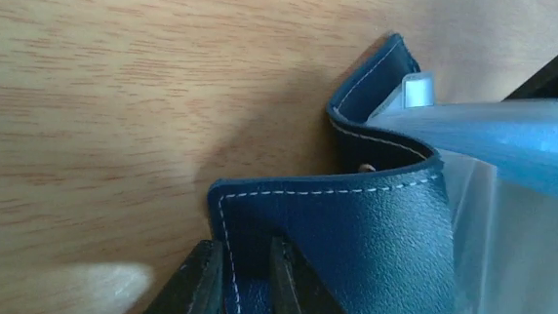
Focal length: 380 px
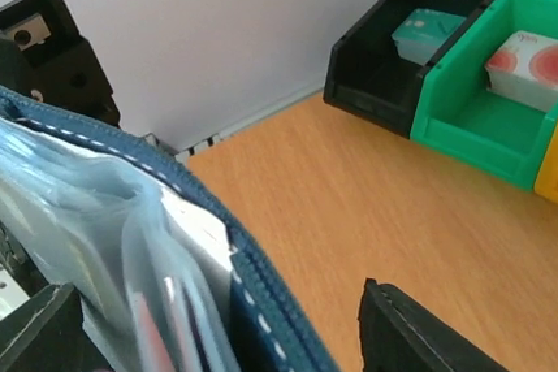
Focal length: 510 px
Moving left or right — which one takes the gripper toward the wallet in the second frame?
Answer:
left
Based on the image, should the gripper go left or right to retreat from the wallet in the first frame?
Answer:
left
